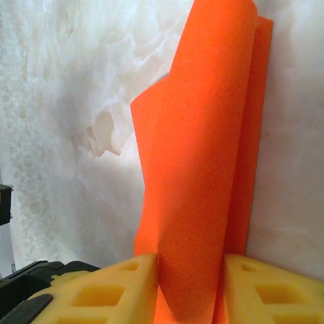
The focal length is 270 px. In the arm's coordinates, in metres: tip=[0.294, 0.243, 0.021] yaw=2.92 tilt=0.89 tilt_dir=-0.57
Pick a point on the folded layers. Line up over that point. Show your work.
Folded layers: pixel (204, 136)
Spot straight below the gripper: (192, 266)
Offset right in the image ≈ 0.005 m
Offset up in the image ≈ 0.045 m
Image right, in the arm's axes = (cos(yaw), sin(yaw)) = (cos(2.92), sin(2.92)) = (-0.976, 0.220)
Image up, in the arm's axes = (-sin(yaw), cos(yaw)) = (-0.220, -0.976)
Move = offset right × image right + offset up × image up = 0.005 × (-0.976, 0.220) + 0.045 × (-0.220, -0.976) = (-0.015, -0.043) m
New position = tip + move = (0.294, 0.243) + (-0.015, -0.043) = (0.279, 0.200) m
Distance to move = √((-0.015)² + (-0.043)²) = 0.046 m
Lined up before moving (within 0.02 m)? 0.046 ≥ 0.02, so no
